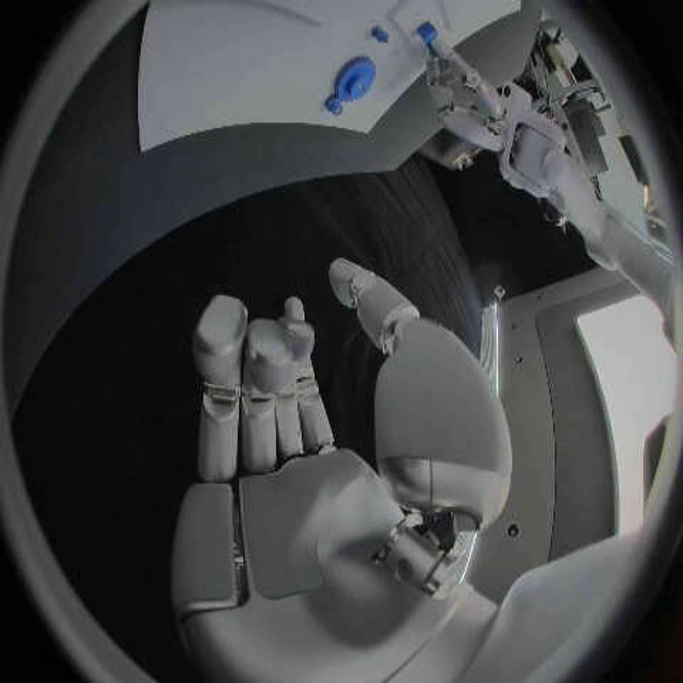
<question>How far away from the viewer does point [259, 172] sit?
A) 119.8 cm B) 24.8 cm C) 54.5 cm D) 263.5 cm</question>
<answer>B</answer>
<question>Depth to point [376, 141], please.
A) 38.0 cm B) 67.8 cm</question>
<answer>A</answer>
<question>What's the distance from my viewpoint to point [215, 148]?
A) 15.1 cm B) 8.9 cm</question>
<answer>A</answer>
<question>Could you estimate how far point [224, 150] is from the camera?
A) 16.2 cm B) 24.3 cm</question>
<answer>A</answer>
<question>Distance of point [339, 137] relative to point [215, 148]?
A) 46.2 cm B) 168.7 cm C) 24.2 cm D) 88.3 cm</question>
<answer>C</answer>
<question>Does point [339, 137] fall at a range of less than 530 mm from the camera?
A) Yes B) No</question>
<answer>A</answer>
